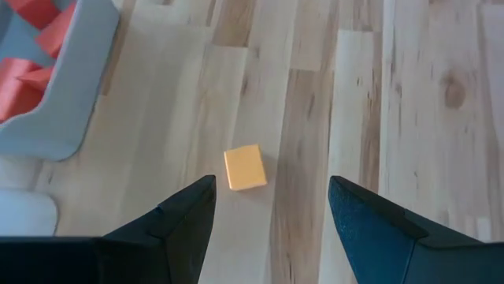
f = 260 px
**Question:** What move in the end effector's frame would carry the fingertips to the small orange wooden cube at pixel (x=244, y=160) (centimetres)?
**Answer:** left 1.8; down 2.4; forward 8.6

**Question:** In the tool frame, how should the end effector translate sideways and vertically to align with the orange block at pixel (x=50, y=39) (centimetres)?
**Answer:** left 22.0; up 6.8

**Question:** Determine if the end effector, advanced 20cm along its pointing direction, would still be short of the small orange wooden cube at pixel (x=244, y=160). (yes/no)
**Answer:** no

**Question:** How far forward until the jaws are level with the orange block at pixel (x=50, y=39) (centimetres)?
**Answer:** 18.2

